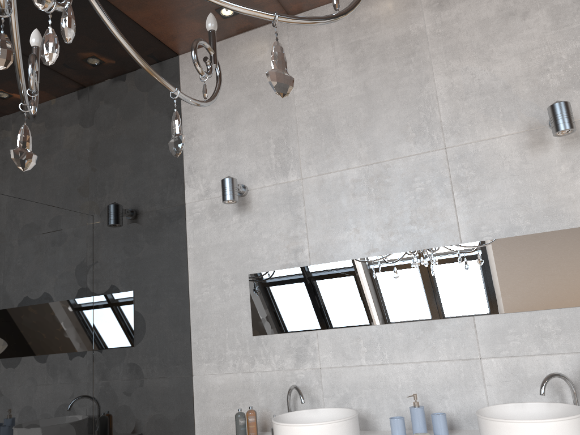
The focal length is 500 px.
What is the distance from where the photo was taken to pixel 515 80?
8.86 feet

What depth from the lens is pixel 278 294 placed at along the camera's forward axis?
3036 mm

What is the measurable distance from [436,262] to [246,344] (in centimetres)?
124

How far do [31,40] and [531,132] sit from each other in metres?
2.32

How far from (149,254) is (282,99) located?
1.29 m

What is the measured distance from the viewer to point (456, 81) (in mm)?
2831

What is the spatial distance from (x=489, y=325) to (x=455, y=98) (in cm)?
125

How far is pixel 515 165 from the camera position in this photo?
8.63 feet

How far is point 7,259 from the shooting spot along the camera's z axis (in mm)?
2134

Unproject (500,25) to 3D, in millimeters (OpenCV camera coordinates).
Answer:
(1167, -1063, 2785)

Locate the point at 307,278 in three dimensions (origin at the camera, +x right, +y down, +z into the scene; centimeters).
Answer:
(10, 36, 298)

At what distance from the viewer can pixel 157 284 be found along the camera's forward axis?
9.90 feet

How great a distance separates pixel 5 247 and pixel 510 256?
7.77 ft

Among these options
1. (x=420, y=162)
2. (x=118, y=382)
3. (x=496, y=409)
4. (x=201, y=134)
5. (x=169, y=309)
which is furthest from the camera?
(x=201, y=134)

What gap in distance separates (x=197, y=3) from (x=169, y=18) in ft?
0.79

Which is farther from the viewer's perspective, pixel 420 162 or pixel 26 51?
pixel 420 162

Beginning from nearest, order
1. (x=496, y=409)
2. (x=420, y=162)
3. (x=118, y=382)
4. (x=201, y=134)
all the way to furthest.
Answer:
(x=496, y=409) < (x=118, y=382) < (x=420, y=162) < (x=201, y=134)

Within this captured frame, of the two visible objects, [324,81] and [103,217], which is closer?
[103,217]

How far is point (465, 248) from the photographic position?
2.65 metres

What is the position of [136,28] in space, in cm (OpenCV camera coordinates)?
(-100, -123, 327)

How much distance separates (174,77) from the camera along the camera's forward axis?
358 cm

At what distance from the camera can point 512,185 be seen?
2.62 meters
